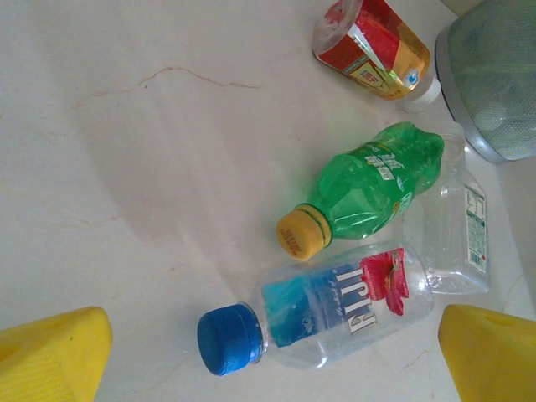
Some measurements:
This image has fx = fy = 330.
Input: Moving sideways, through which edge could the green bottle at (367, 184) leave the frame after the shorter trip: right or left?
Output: right
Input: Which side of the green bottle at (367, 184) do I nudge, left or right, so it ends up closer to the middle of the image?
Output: right
